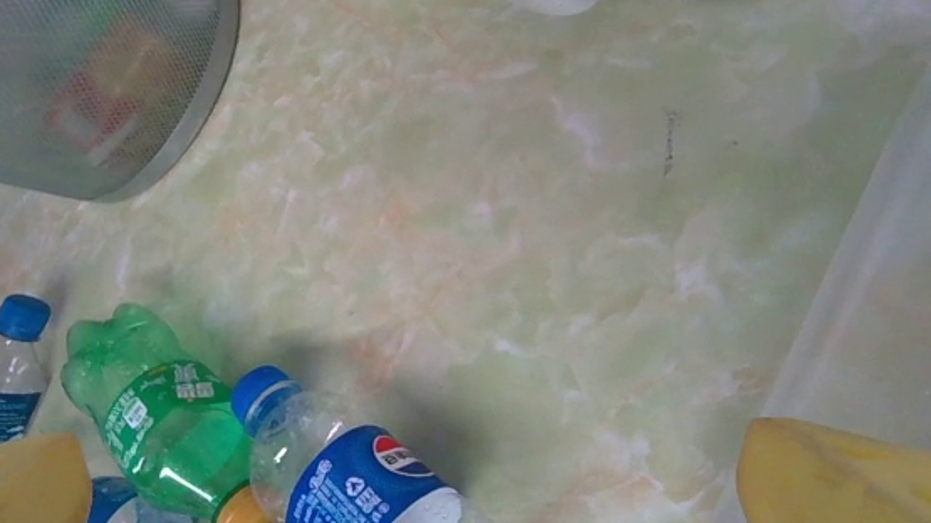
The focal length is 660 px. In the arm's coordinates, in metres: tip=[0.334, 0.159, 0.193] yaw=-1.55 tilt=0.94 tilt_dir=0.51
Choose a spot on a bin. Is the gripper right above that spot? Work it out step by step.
Bin: at (59, 2)
Spot straight below the gripper: (685, 447)
Offset right in the picture ≈ -0.236 m
Offset up in the picture ≈ 0.215 m
Picture right, in the arm's axes = (cos(yaw), sin(yaw)) = (cos(-1.55), sin(-1.55)) = (0.021, -1.000)
Picture up, in the arm's axes = (-sin(yaw), cos(yaw)) = (1.000, 0.021)
Move = offset right · picture right + offset up · picture up = -0.236 · (0.021, -1.000) + 0.215 · (1.000, 0.021) = (0.210, 0.241) m
Target = tip + move = (0.334, 0.159) + (0.210, 0.241) = (0.544, 0.400) m
Length of the move = √(0.210² + 0.241²) = 0.320 m
Lined up (within 0.02 m)? 0.320 ≥ 0.02, so no
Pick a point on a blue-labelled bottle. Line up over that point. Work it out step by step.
Blue-labelled bottle: at (361, 505)
Spot straight below the gripper: (685, 447)
Offset right in the picture ≈ -0.101 m
Offset up in the picture ≈ -0.017 m
Picture right, in the arm's axes = (cos(yaw), sin(yaw)) = (cos(-1.55), sin(-1.55)) = (0.021, -1.000)
Picture up, in the arm's axes = (-sin(yaw), cos(yaw)) = (1.000, 0.021)
Move = offset right · picture right + offset up · picture up = -0.101 · (0.021, -1.000) + (-0.017) · (1.000, 0.021) = (-0.019, 0.101) m
Target = tip + move = (0.334, 0.159) + (-0.019, 0.101) = (0.315, 0.260) m
Length of the move = √((-0.019)² + 0.101²) = 0.103 m
Lined up already (within 0.02 m)? 0.103 ≥ 0.02, so no
